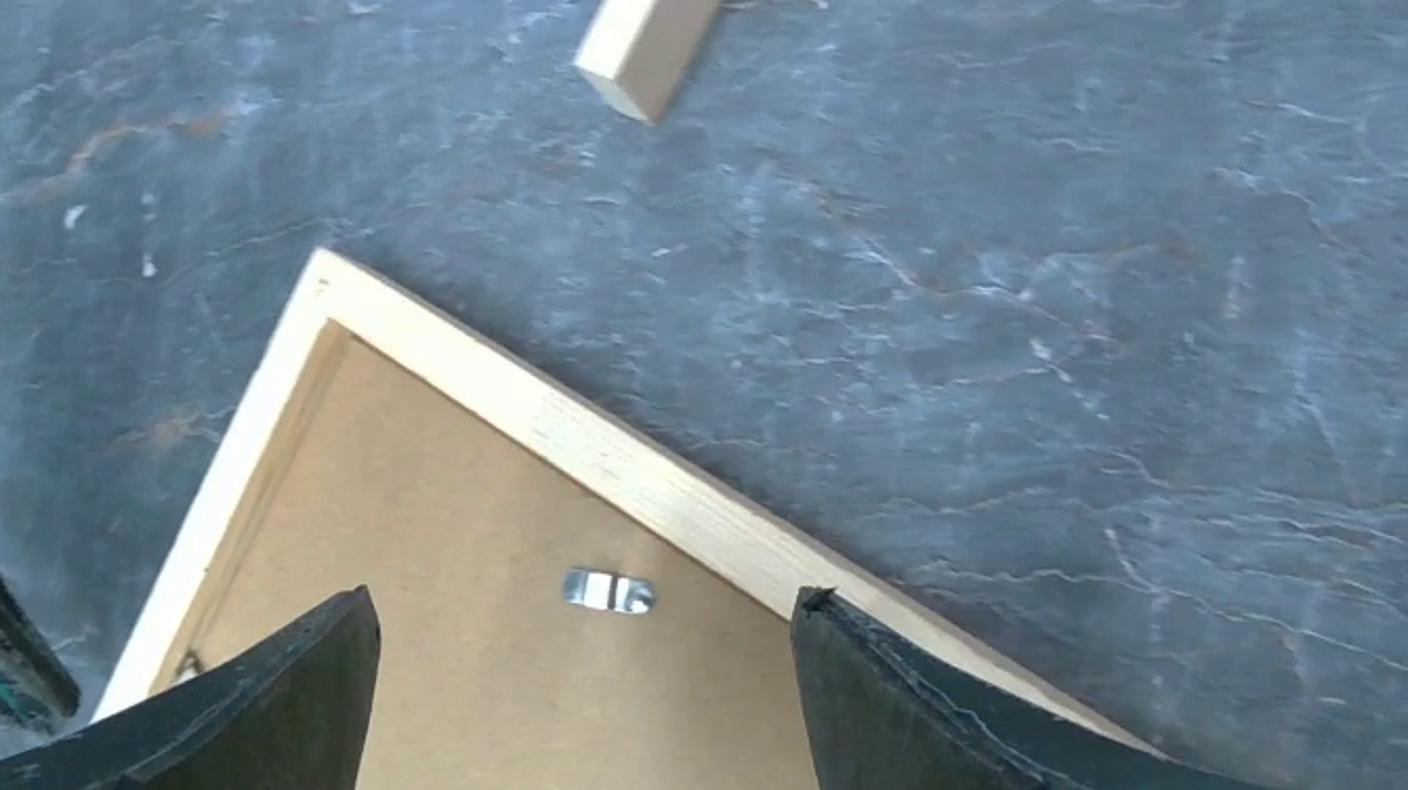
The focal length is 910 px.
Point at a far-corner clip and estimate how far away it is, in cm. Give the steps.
Position in the image: (606, 591)
Opposite edges: (565, 584), (654, 599)
Span in pixels = sqrt((654 - 565)^2 + (599 - 584)^2) = 90 px
Physical span: about 2.1 cm
Depth = focal length * physical span / span in pixels = 910 * 2.1 / 90 = 21.2 cm
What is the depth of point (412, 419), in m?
0.23
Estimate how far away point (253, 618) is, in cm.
25.1
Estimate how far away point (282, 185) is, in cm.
27.3
